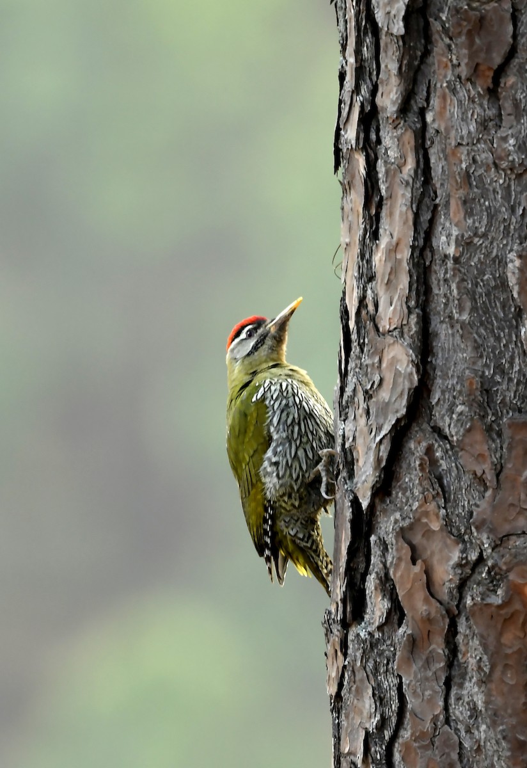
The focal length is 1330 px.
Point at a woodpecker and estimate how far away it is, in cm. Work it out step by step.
Position in the image: (279, 447)
Opposite edges: (258, 315), (327, 592)
Apparent size = sqrt((327 - 258)^2 + (592 - 315)^2) = 285 px
True size: about 23.5 cm
Distance = focal length * true size / apparent size = 1330 * 23.5 / 285 = 109.7 cm
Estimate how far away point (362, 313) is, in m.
0.74
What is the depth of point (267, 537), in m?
1.09
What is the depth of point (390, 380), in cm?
72.2
